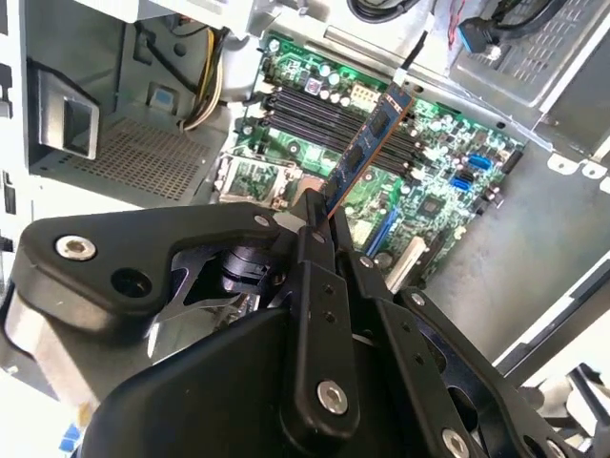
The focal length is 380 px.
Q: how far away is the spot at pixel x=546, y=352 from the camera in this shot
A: The spot at pixel x=546, y=352 sits about 9.9 inches away.
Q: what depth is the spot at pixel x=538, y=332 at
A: Maybe 9.8 inches.
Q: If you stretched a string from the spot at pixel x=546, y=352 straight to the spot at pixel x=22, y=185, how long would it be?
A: roughly 13.1 inches
